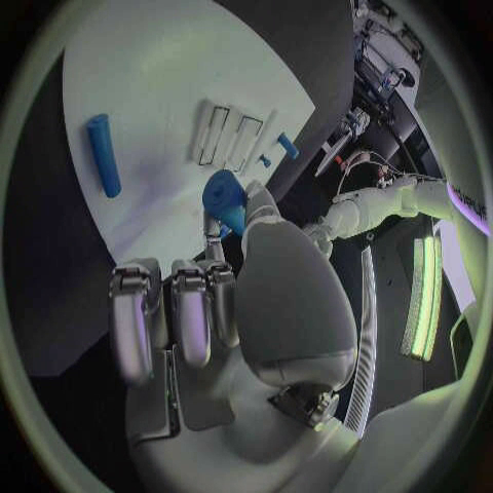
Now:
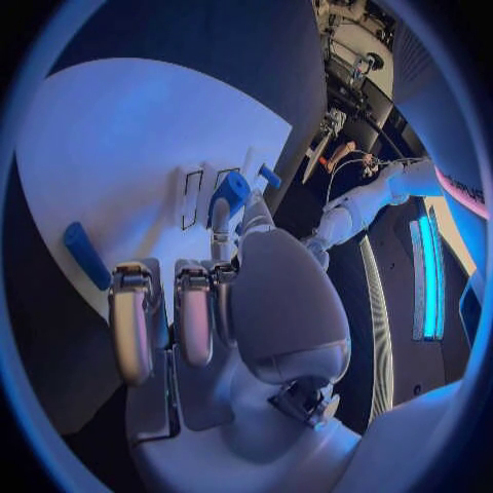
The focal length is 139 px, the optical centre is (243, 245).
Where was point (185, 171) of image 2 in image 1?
[213, 103]
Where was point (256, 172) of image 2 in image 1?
[275, 137]
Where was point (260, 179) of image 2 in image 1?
[278, 146]
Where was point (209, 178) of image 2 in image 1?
[233, 119]
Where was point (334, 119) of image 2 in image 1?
[356, 120]
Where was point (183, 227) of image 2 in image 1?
[200, 163]
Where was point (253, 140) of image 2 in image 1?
[277, 103]
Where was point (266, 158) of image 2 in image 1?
[286, 128]
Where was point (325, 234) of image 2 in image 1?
[331, 223]
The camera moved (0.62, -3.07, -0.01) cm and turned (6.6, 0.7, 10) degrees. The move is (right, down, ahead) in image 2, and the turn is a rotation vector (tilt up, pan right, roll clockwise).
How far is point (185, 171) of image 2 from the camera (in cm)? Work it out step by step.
Same point in image 1: (213, 103)
Lens distortion: too large to triangulate
Depth by eye ≈ 10.6 cm
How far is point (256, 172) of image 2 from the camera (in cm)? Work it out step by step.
Same point in image 1: (275, 137)
Lens distortion: too large to triangulate
Depth by eye ≈ 24.0 cm
